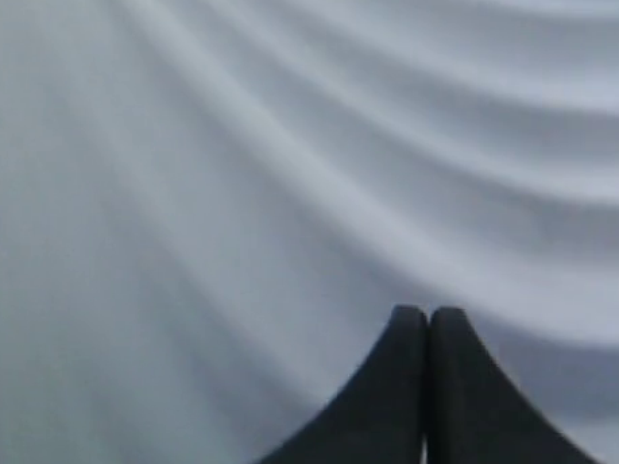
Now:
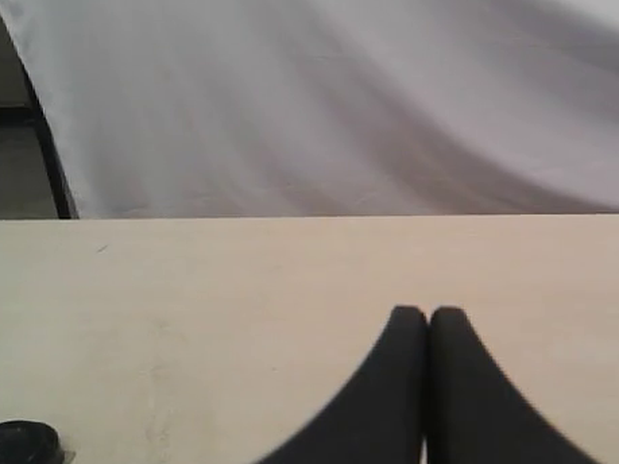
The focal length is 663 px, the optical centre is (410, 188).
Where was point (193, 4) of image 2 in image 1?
[88, 300]
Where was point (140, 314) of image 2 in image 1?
out of view
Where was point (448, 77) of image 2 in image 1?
[345, 364]
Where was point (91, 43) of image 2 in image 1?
out of view
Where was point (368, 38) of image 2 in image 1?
[266, 329]
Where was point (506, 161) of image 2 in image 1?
hidden
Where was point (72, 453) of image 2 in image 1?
out of view
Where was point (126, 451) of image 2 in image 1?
out of view
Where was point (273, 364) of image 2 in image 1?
out of view
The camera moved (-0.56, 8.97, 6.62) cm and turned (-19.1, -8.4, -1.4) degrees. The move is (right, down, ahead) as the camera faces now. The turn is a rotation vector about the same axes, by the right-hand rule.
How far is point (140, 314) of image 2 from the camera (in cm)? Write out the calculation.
Same point in image 1: out of view, so can't triangulate
Estimated depth ≈ 57.2 cm
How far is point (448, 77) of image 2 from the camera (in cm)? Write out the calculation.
Same point in image 1: (345, 364)
Lens distortion: small
Without the rotation = (345, 364) rotated by (19.1, 8.4, 1.4) degrees = (442, 138)
Parallax in y = 138 − 77 = 61 px
Pixels from centre = 138 − 188 = -50 px
Depth = (focal length × move down − pixels from centre × move ahead) / parallax = (663 × 8.97 − (-50) × 6.62) / 61 = (5947.11 − (-331)) / 61 = 6278.11 / 61 = 102.9 cm
